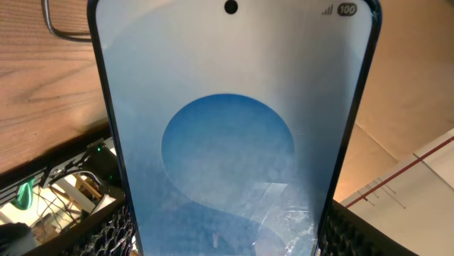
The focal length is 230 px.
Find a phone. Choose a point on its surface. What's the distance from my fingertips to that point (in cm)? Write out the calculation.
Where the fingertips would meet: at (226, 209), depth ≈ 9.5 cm
Phone: at (234, 75), depth ≈ 6.8 cm
Ahead = object depth − fingertip depth = 6.8 − 9.5 = -2.7 cm
Right of the fingertips ≈ 0.3 cm
Down from the fingertips ≈ -4.9 cm
Distance = √(ahead² + right² + down²) = √((-2.7)² + 0.3² + (-4.9)²) = 5.6 cm
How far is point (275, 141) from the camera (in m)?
0.078
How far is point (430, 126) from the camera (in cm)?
78.0
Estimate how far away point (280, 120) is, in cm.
7.4
